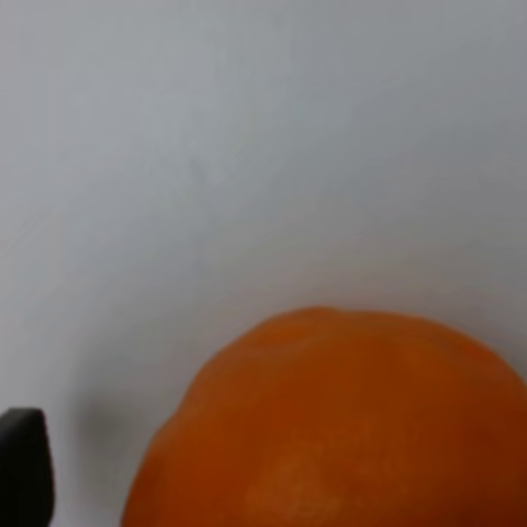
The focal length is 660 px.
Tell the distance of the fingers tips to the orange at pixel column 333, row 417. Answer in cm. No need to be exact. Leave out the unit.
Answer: 4
